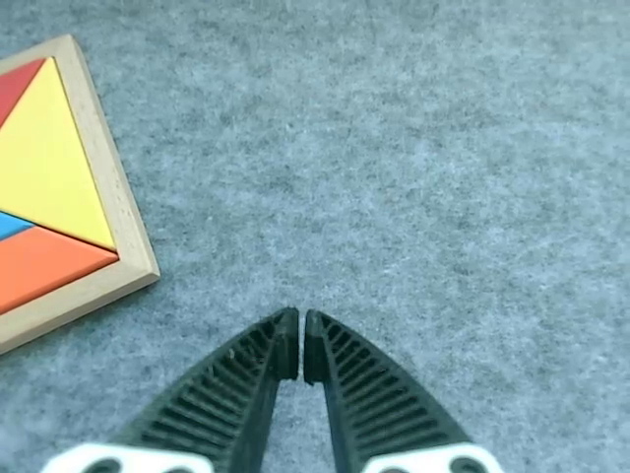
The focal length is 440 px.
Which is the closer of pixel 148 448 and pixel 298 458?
pixel 148 448

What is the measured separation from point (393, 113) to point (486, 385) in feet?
0.354

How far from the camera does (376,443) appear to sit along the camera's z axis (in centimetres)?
8.1

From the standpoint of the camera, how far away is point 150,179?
0.586ft

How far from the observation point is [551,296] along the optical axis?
15.2 cm

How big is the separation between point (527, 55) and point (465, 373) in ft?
0.436

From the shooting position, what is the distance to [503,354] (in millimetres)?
147

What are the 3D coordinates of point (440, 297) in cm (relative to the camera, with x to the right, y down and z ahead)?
(4.0, 2.1, 15.5)

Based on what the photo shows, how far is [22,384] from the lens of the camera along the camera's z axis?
0.154m

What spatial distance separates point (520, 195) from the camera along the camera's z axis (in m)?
0.165

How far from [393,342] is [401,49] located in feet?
0.406

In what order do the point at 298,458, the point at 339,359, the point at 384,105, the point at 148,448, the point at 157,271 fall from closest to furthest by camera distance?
1. the point at 148,448
2. the point at 339,359
3. the point at 298,458
4. the point at 157,271
5. the point at 384,105

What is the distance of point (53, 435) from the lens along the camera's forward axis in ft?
0.486

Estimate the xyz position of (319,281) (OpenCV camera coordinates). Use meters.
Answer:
(-0.003, 0.016, 0.160)

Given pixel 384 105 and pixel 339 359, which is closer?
pixel 339 359

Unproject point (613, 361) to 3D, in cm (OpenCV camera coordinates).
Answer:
(9.3, 4.0, 14.4)

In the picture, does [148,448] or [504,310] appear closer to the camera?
[148,448]

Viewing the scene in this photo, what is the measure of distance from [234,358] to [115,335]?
75mm

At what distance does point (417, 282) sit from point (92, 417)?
0.393ft

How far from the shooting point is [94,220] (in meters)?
0.163

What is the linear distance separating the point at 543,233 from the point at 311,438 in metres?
0.107

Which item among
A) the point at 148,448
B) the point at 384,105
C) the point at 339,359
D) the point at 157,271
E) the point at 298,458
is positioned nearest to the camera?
the point at 148,448

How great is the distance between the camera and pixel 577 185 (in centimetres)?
16.4
